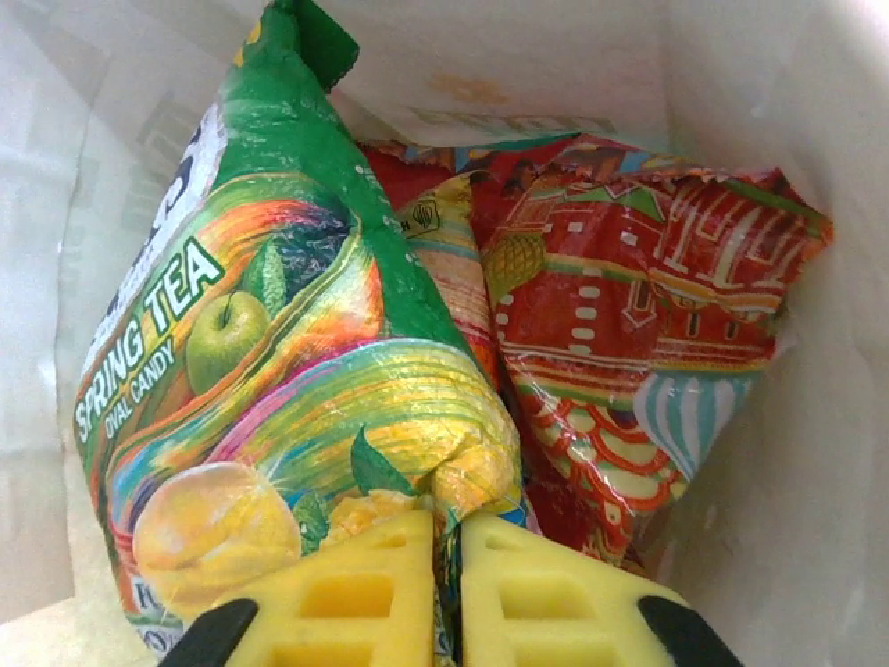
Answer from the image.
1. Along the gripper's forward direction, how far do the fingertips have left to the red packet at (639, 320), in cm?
3.1 cm
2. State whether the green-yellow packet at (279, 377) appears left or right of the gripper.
Left
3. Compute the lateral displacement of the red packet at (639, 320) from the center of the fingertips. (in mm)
39 mm right
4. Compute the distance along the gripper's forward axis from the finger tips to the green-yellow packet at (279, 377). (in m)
0.011 m
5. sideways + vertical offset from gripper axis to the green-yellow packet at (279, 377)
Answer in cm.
2.8 cm left, 2.6 cm up
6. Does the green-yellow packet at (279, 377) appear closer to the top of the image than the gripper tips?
Yes
